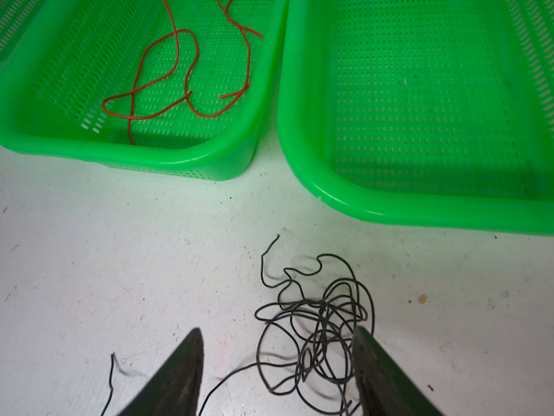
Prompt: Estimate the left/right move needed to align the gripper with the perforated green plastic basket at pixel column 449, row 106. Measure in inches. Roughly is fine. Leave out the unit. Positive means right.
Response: 7

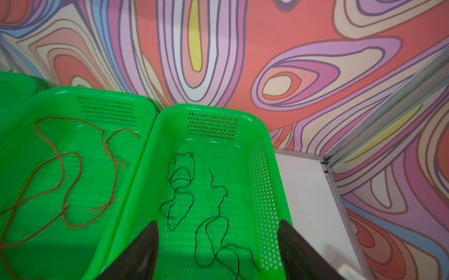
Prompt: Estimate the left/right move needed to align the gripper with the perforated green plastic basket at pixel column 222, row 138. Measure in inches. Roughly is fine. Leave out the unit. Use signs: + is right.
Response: 1

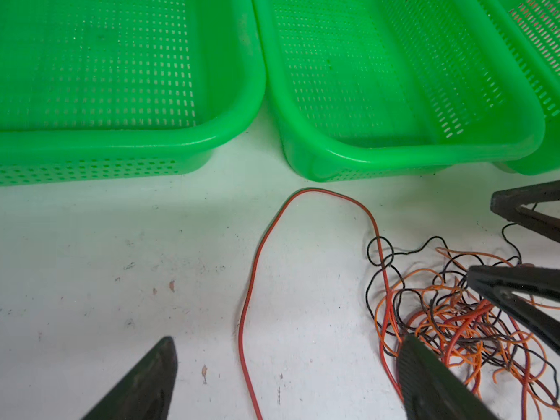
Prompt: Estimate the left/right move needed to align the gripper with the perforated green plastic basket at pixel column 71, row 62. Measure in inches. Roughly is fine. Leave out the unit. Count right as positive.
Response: -8

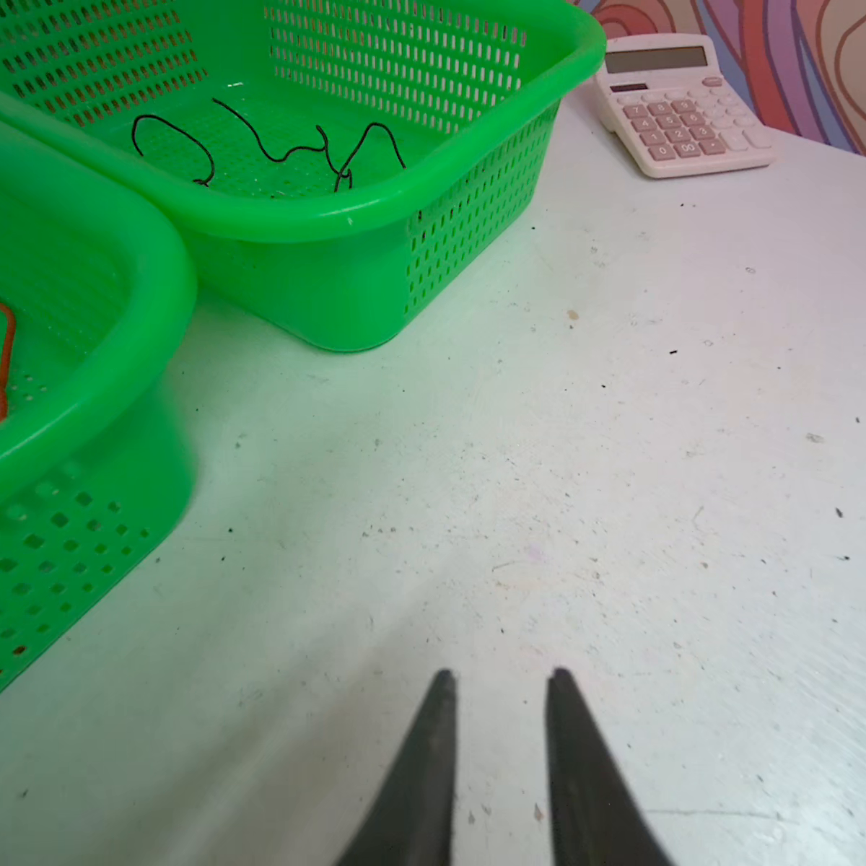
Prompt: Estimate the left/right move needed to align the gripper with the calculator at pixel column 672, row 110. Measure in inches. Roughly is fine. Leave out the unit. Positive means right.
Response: 6

